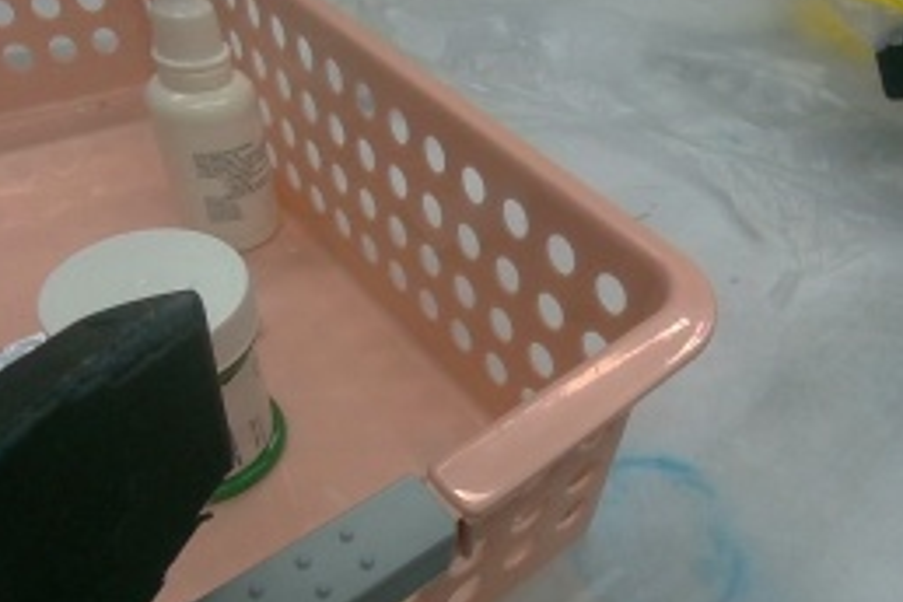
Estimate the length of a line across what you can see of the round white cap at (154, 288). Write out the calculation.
True size ≈ 4.3 cm
Edges: (56, 267), (258, 311)
Size in pixels = √((258 - 56)² + (311 - 267)²) = 207 px
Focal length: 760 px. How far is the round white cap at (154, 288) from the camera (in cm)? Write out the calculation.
Depth = focal length · true size / size in pixels = 760 · 4.3 / 207 = 15.8 cm
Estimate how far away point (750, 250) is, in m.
0.284
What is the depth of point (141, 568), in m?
0.070
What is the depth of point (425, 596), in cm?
14.2
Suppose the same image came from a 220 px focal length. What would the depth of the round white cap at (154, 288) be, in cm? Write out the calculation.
Depth = focal length · true size / size in pixels = 220 · 4.3 / 207 = 4.6 cm
